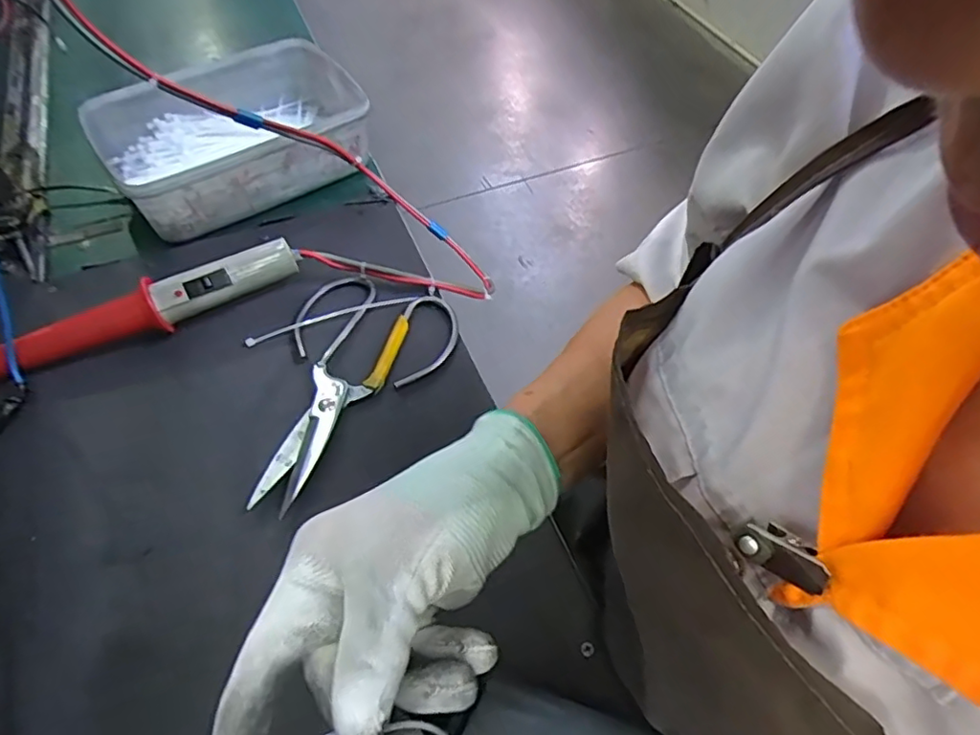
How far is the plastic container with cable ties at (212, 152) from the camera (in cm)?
55.3
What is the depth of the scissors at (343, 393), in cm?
43.7
